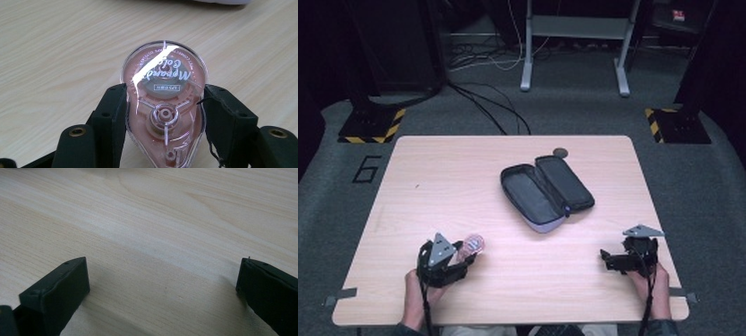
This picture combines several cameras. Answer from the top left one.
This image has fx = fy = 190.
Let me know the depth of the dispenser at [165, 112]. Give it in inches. Depth: 3.4 in.
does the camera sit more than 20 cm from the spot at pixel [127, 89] nope
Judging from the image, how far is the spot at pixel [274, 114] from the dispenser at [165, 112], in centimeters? My estimate is 11.3 cm.
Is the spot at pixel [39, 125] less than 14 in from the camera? yep
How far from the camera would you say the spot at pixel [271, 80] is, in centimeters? It's 17.3 cm away.
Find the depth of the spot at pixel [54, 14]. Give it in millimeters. Its depth is about 263 mm.
